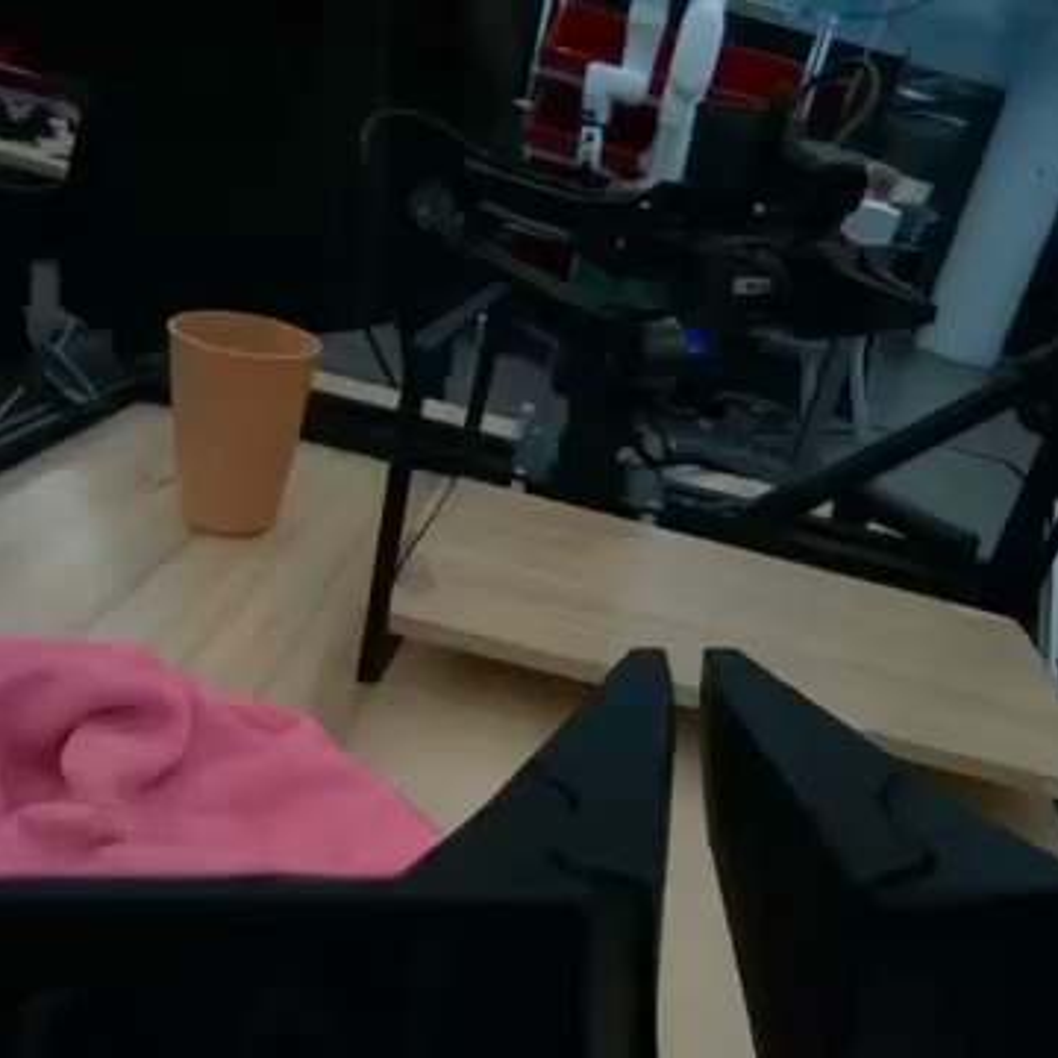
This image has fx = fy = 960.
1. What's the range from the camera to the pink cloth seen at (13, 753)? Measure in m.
I'd say 0.357 metres.
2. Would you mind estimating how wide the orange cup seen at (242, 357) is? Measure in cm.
7.1 centimetres or so.
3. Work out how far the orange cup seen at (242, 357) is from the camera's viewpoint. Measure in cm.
Estimated at 53.5 centimetres.
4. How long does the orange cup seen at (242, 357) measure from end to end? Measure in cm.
My estimate is 14.0 centimetres.
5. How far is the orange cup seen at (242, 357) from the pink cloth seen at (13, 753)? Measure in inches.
The distance is about 10.1 inches.
